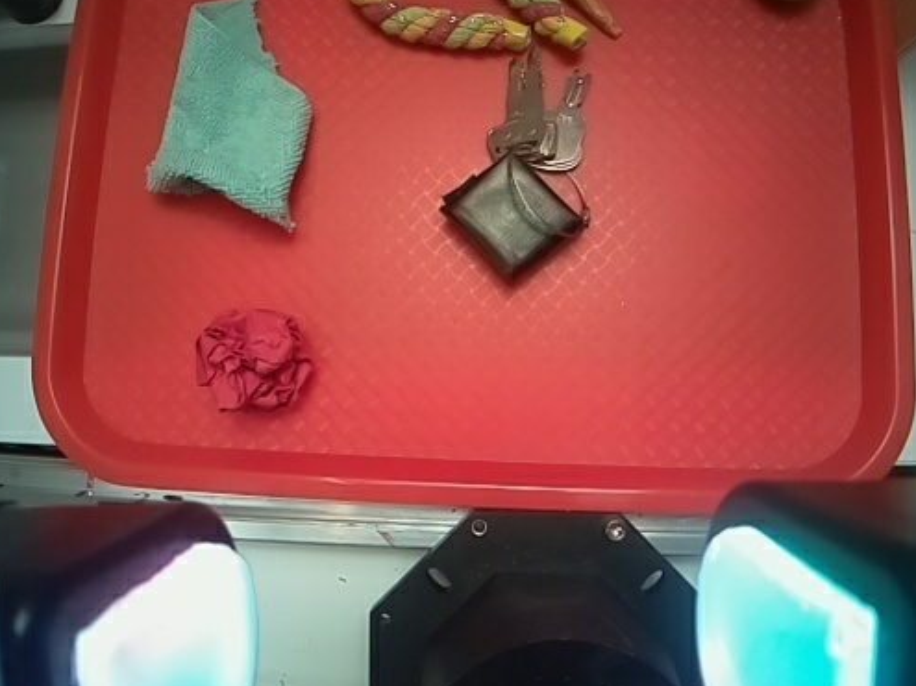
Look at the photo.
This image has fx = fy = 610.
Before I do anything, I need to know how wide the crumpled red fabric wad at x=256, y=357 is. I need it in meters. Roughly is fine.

0.05

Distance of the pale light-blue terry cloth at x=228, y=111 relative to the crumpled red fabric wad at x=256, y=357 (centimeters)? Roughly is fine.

13

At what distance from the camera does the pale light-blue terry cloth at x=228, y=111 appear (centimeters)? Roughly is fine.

30

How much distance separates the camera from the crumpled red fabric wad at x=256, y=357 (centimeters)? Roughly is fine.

26

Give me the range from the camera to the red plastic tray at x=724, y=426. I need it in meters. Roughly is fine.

0.29

